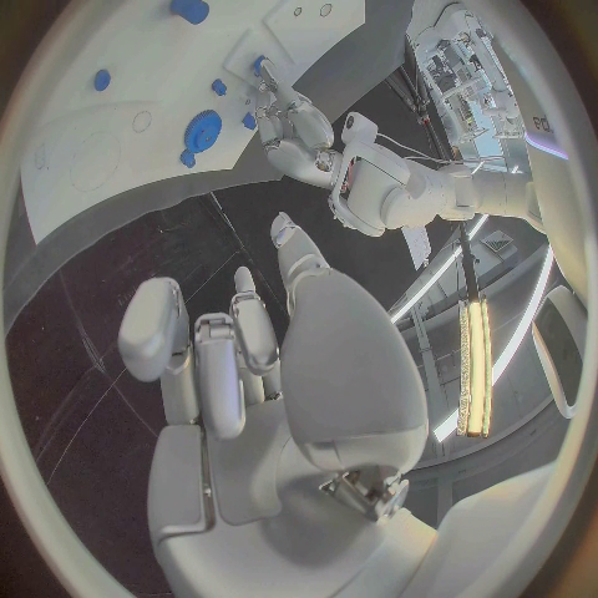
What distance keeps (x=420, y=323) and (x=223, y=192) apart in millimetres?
3039

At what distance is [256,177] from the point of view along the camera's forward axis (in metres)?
0.529

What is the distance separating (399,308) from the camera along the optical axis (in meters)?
2.270

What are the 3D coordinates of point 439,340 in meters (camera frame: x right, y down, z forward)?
(2.459, 0.576, 2.182)

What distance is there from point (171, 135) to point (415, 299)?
9.026 feet

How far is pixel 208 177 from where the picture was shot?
1.044 ft

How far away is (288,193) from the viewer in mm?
919

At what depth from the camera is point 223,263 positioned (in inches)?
34.76

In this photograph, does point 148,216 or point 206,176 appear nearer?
point 206,176

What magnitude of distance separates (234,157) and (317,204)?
0.699 m

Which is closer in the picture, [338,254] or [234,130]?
[234,130]

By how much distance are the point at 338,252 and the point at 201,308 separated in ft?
2.714

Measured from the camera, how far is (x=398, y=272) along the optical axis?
42.75 inches

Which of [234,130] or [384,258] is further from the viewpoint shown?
[384,258]

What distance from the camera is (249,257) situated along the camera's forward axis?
1.020 meters

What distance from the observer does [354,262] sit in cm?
105.2

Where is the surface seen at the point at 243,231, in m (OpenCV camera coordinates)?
(-0.307, -0.330, 0.973)
